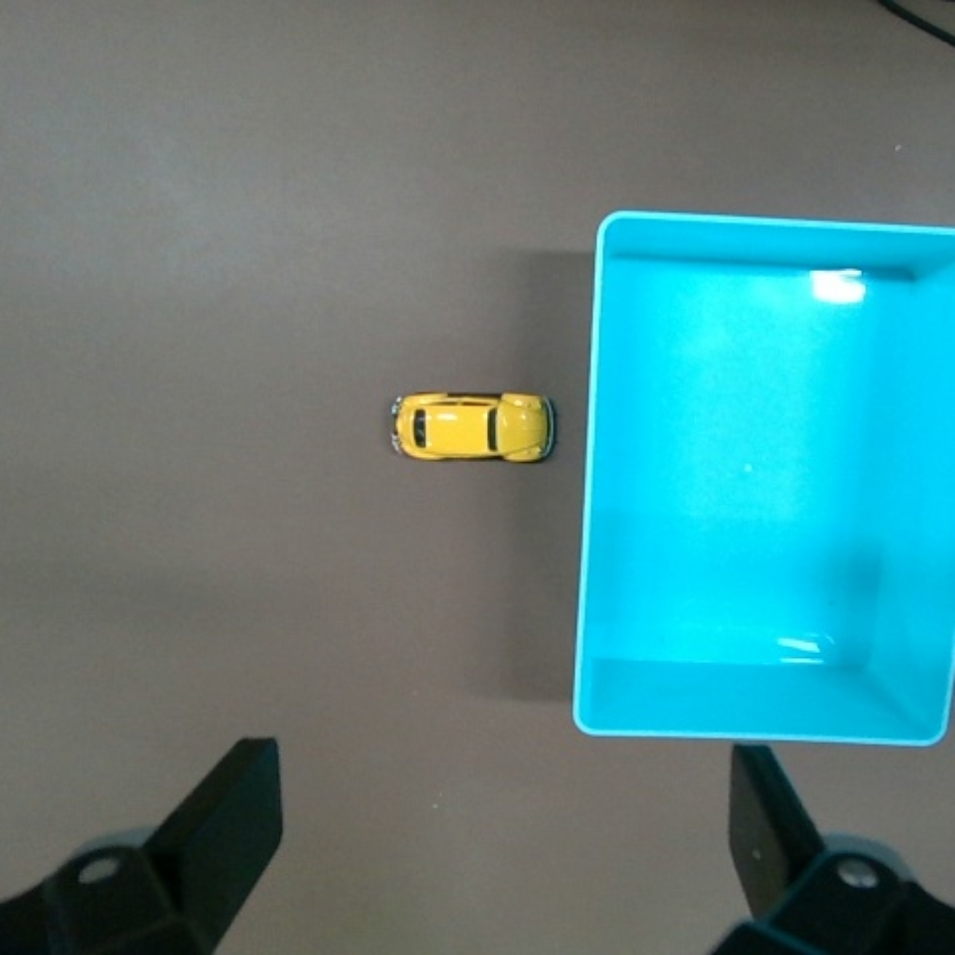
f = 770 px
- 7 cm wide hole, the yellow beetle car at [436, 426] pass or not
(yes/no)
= Yes
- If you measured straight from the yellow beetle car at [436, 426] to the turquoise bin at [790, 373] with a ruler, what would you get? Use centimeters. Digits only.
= 24.7
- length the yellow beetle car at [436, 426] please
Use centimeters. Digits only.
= 10.9
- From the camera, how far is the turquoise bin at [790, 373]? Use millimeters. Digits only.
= 538
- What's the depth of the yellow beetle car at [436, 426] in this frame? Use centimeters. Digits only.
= 50.6
